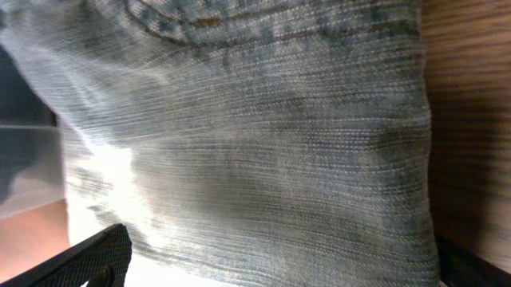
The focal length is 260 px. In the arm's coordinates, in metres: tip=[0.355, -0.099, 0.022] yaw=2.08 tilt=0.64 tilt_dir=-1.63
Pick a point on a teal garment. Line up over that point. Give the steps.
Teal garment: at (240, 107)
Where the gripper would land: (252, 237)
Gap right in the image ≈ 0.003 m
Gap up in the image ≈ 0.047 m
Image right, in the arm's axes = (cos(yaw), sin(yaw)) = (cos(2.08), sin(2.08)) = (-0.487, 0.873)
Image up, in the arm's axes = (-sin(yaw), cos(yaw)) = (-0.873, -0.487)
Move = gap right × image right + gap up × image up = 0.003 × (-0.487, 0.873) + 0.047 × (-0.873, -0.487) = (-0.042, -0.020) m
Goal = tip + move = (0.355, -0.099) + (-0.042, -0.020) = (0.313, -0.119) m
Distance to move = √((-0.042)² + (-0.020)²) = 0.047 m
Lined up already (within 0.02 m)? 0.047 ≥ 0.02, so no
